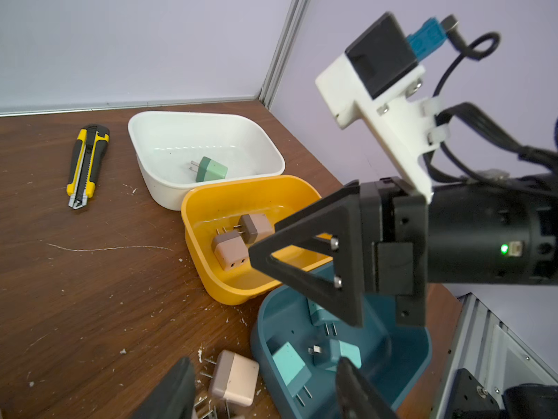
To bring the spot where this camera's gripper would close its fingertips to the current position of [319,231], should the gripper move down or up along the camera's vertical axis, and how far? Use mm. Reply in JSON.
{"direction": "up", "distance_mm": 45}

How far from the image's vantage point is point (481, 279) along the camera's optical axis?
13.2 cm

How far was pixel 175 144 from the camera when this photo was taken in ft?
1.433

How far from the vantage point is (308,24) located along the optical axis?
623 mm

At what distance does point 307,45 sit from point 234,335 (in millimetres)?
657

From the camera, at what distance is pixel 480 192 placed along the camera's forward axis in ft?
0.454

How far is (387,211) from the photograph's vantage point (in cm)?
12.9

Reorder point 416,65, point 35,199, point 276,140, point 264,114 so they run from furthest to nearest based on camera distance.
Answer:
point 264,114 → point 276,140 → point 35,199 → point 416,65

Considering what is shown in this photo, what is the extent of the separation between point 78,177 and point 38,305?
16.6 centimetres

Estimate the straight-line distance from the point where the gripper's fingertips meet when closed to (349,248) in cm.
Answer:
6.8

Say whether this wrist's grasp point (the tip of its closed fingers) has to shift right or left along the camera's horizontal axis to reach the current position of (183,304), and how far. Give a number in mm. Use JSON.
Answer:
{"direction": "left", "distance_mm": 114}

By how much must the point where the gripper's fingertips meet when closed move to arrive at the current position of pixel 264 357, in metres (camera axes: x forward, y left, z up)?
(0.150, 0.009, -0.090)

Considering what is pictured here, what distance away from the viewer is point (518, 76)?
427mm

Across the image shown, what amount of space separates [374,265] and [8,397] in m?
0.316

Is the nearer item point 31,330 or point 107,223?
point 31,330

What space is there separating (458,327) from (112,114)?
77.1 centimetres

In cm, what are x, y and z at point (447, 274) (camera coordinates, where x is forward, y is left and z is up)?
(13.5, -9.3, -3.4)

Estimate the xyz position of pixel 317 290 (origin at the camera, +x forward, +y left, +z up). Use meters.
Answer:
(0.144, -0.023, -0.047)

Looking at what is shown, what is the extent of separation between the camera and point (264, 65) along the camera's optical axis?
69.3 cm

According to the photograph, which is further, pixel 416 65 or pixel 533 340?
pixel 533 340

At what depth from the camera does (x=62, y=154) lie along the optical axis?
0.343 metres

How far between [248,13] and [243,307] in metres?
0.588

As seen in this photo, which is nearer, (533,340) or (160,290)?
(160,290)

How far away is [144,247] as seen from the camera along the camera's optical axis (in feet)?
1.004

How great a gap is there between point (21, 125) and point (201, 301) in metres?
0.385

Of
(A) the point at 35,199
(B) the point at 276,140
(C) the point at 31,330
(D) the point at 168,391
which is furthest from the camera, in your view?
(B) the point at 276,140

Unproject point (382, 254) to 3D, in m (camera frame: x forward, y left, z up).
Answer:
(0.122, -0.051, -0.022)
